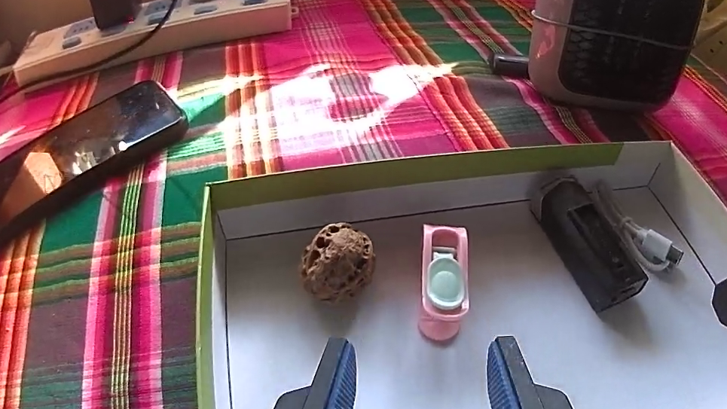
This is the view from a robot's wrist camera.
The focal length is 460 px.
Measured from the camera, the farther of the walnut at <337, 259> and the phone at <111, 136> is the phone.
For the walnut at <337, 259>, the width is 1 in.
